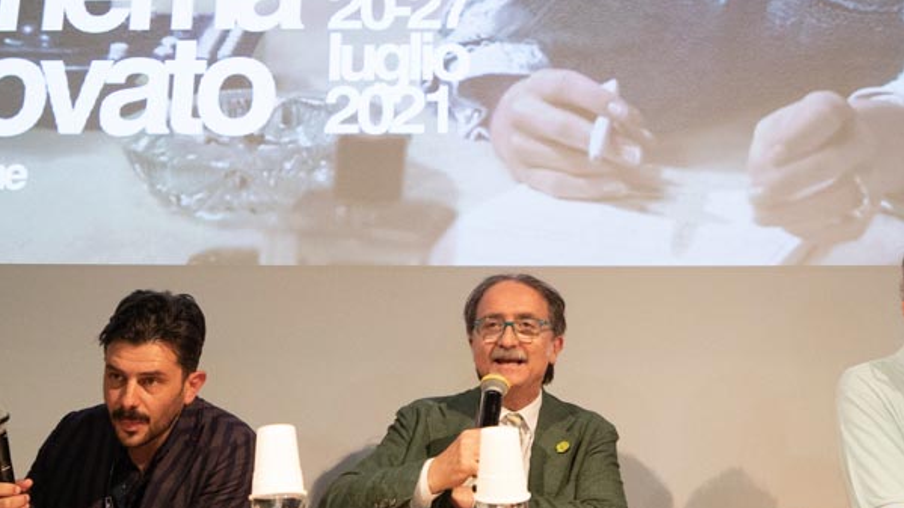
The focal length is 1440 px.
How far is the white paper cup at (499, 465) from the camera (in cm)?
161.1
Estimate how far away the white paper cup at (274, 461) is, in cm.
160.4
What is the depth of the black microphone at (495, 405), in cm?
196.8
